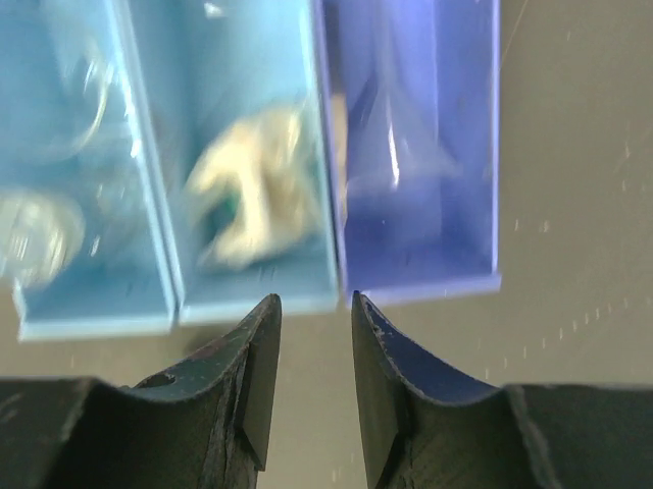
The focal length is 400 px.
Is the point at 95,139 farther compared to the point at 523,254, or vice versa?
the point at 523,254

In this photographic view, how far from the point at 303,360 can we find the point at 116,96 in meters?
0.20

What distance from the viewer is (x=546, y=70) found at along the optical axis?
232 millimetres

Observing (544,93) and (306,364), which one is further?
(306,364)

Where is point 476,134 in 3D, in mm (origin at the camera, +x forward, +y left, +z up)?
(190, -72, 54)

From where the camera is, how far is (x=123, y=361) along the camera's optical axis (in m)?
0.28

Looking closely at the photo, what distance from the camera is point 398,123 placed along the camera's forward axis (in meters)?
0.24

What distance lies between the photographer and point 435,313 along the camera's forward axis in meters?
0.27

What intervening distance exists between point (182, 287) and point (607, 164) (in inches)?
10.29

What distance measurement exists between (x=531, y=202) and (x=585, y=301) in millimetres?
85

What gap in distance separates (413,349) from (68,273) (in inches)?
7.83

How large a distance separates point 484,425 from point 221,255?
0.605 feet

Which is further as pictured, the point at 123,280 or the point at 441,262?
the point at 123,280

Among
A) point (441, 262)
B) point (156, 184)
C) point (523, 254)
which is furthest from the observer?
point (523, 254)

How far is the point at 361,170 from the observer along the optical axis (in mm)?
244

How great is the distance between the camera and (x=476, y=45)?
0.18 metres

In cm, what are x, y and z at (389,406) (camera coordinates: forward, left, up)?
(7.0, -1.1, -2.8)

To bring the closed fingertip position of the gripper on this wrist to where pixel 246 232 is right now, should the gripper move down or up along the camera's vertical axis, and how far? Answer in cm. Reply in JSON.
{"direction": "up", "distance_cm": 2.8}

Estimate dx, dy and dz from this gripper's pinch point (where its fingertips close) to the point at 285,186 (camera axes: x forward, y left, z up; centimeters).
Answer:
(5.9, 1.8, 5.2)

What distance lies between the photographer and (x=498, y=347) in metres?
0.28

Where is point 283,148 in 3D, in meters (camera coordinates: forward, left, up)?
(0.205, 0.022, 0.051)

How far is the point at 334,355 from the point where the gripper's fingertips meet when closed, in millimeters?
141

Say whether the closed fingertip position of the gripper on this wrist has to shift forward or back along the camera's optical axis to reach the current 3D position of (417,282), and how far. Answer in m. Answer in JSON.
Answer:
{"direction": "forward", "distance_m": 0.042}

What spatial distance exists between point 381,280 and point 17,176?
0.586 feet

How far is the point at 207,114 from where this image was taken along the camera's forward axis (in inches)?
9.05

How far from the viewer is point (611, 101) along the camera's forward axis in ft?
0.78

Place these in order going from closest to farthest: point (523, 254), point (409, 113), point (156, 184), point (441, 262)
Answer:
point (156, 184), point (441, 262), point (409, 113), point (523, 254)
